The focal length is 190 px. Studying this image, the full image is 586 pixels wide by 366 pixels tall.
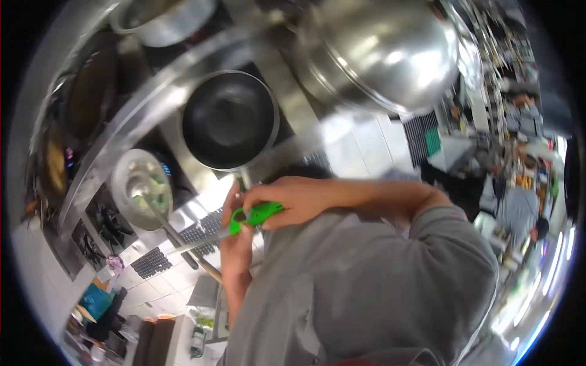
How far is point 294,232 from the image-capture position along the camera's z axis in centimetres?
35.4

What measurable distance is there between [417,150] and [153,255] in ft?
10.144

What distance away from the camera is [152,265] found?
1.459m

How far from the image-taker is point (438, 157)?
1760 mm

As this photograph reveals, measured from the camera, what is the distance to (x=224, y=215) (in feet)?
1.072

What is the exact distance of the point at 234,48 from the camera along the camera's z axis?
0.575 m

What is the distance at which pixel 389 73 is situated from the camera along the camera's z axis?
12.63 inches

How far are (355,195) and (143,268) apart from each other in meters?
2.358

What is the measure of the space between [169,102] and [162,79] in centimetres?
11.4

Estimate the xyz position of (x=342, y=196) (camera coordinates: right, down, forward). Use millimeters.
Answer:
(90, 30, 336)

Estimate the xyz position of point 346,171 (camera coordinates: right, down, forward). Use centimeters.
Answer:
(49.9, -8.1, 172.5)

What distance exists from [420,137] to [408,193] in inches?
74.32

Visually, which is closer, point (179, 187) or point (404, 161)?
point (179, 187)

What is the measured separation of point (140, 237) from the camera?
1.990 ft

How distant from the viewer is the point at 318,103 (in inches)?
22.89

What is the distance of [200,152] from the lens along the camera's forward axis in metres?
0.504

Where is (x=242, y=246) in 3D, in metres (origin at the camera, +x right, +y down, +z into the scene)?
(-0.086, 0.110, 0.291)

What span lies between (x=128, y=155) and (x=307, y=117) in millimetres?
665

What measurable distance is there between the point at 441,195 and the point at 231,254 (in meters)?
0.422
